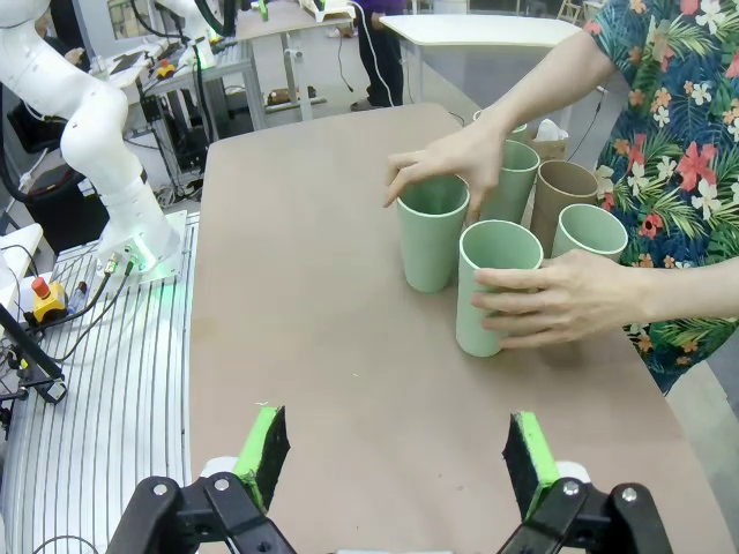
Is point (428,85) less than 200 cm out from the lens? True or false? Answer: False.
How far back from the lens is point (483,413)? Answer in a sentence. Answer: The depth is 46.1 cm.
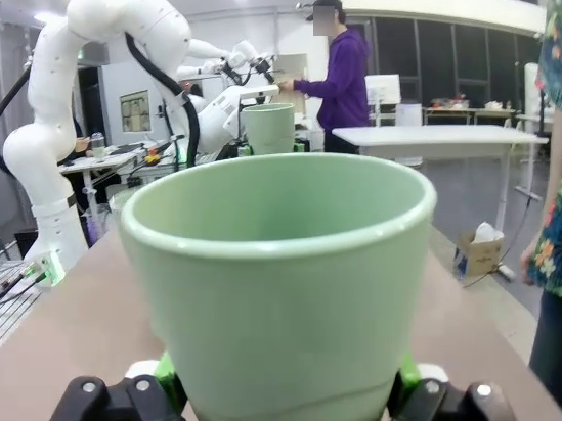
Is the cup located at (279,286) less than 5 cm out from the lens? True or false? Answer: False.
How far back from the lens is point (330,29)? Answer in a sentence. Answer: The depth is 209.5 cm.
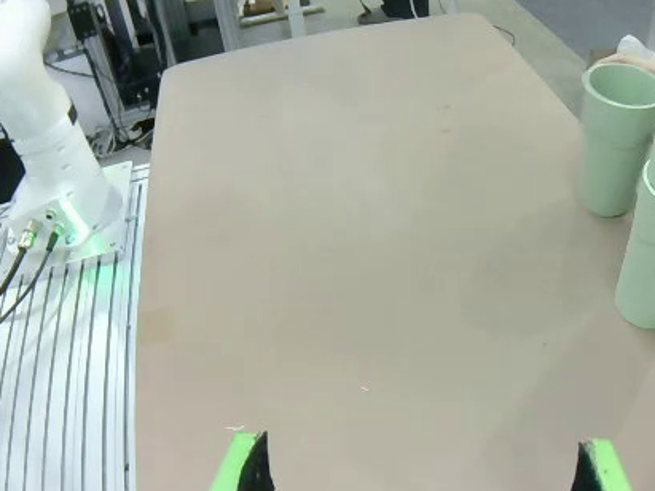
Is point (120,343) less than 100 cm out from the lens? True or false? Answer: True.
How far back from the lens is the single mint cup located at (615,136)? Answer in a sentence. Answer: The depth is 51.8 cm.
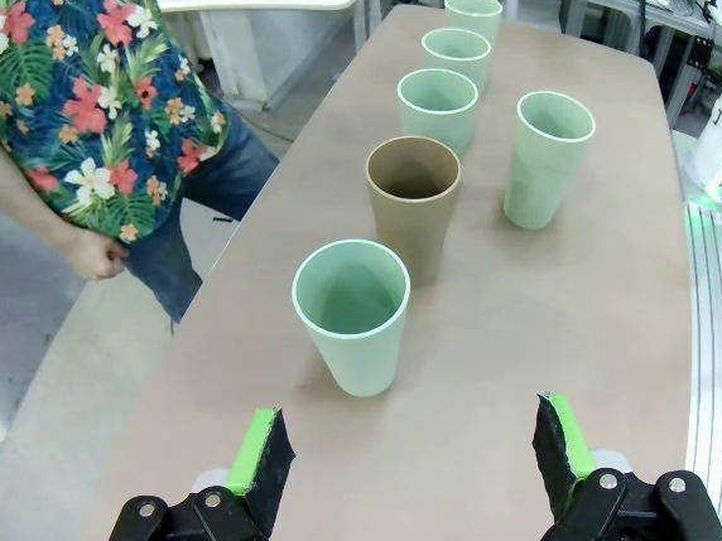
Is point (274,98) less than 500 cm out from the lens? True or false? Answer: True.
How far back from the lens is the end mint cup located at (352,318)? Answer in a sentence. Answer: The depth is 44.7 cm.
